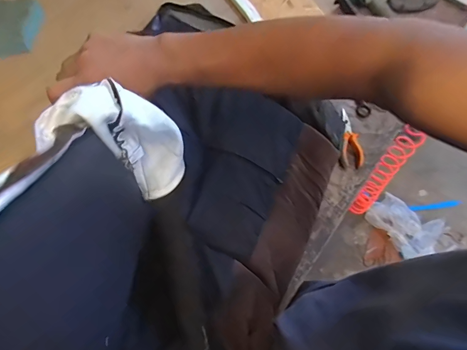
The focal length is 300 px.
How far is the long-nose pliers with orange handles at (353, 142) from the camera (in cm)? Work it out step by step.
Opposite edges: (344, 109), (344, 168)
Physical size ≈ 14.3 cm
Size in pixels = 168 − 109 = 59 px
Distance = focal length × physical size ÷ size in pixels = 300 × 14.3 ÷ 59 = 72.7 cm
